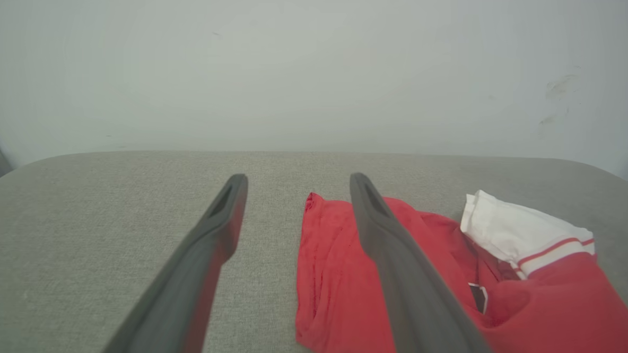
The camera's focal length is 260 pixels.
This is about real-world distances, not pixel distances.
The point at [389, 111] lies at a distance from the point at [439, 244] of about 18 inches.
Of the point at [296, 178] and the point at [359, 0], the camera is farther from the point at [359, 0].
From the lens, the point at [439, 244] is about 10 inches away.
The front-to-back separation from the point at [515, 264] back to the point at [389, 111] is 16 inches.
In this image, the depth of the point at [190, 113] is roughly 23 inches.
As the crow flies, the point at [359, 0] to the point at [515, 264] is 20 inches.
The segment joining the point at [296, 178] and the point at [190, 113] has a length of 14 inches.
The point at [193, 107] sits 22 inches from the camera.
